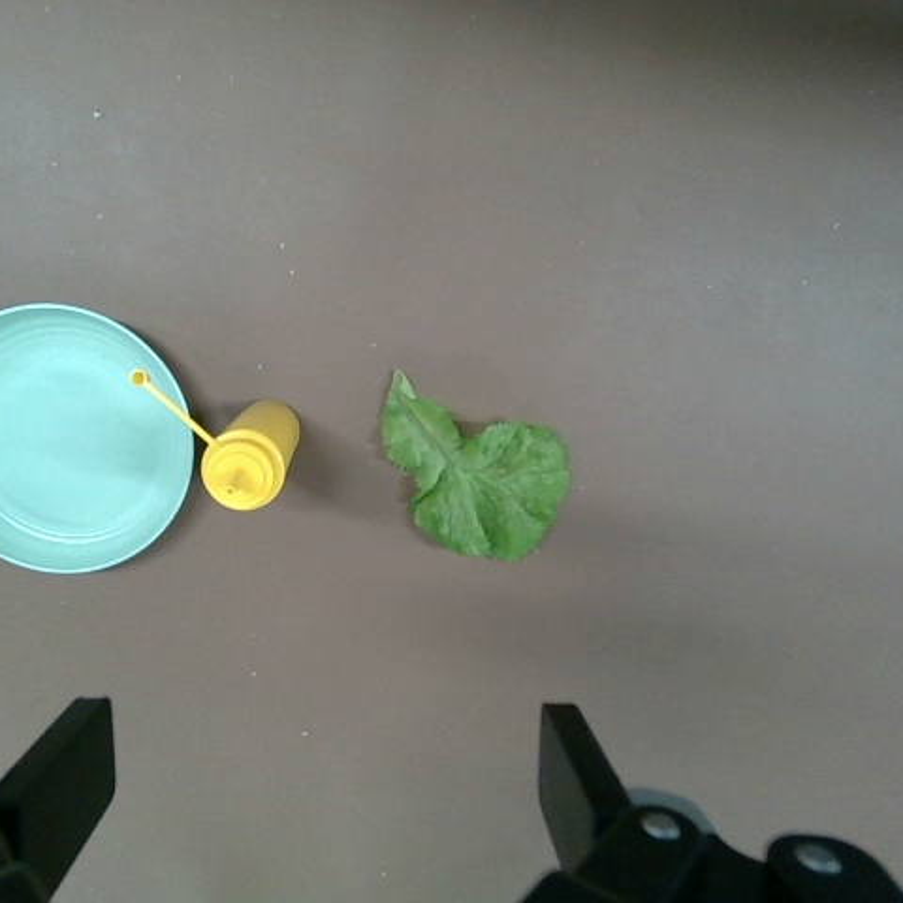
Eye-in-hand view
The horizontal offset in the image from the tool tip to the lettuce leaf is 8.6 centimetres right.
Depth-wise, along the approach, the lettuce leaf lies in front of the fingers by 39.2 centimetres.
